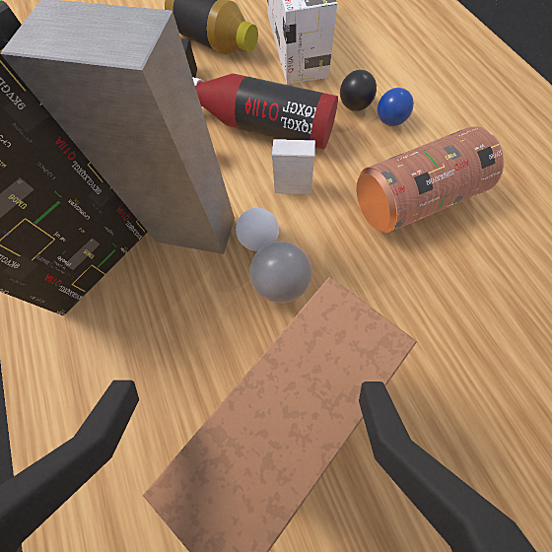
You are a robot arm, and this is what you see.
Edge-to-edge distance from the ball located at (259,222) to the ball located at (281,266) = 0.5 cm
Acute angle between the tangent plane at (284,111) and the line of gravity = 46 degrees
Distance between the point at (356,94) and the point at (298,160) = 13.4 cm
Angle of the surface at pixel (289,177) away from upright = 0 degrees
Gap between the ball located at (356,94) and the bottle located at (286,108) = 2.0 cm
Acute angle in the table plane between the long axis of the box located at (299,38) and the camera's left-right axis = 80 degrees
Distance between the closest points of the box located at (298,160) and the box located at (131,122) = 5.3 cm
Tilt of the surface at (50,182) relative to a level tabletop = 90 degrees
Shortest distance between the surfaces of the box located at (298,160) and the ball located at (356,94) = 10.5 cm
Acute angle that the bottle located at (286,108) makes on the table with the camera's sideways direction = 20 degrees
